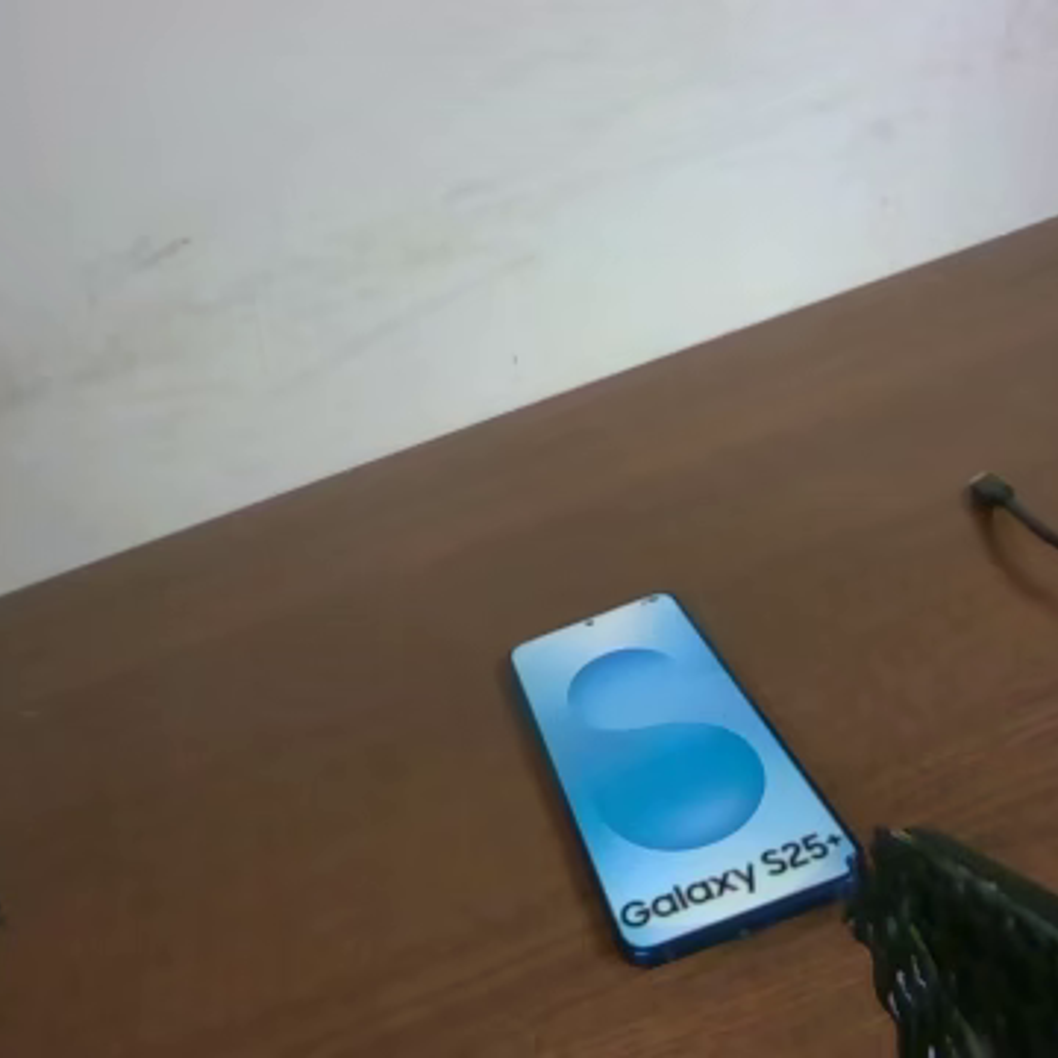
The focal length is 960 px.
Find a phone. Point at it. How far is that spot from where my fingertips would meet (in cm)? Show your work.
Where the fingertips would meet: pixel (435, 870), depth ≈ 9.5 cm
Phone: pixel (718, 839), depth ≈ 29.6 cm
Ahead = object depth - fingertip depth = 29.6 - 9.5 = 20.1 cm
Right of the fingertips ≈ 8.6 cm
Down from the fingertips ≈ 6.2 cm
Total distance = √(ahead² + right² + down²) = √(20.1² + 8.6² + 6.2²) = 22.7 cm
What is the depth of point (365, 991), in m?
0.296
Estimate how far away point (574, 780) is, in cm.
33.8
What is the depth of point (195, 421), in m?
0.612
